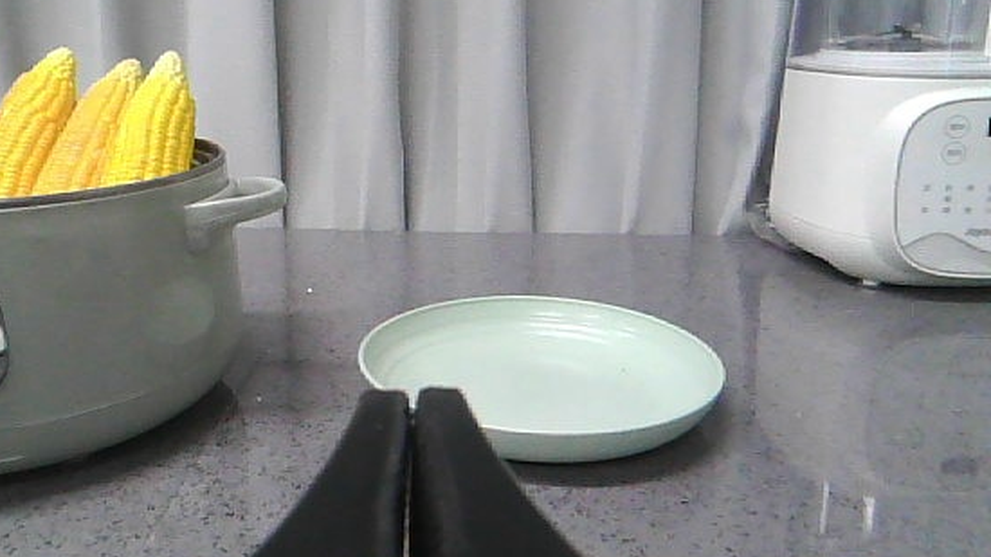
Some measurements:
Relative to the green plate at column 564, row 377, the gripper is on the left.
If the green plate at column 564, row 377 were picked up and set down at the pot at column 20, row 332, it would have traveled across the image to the left.
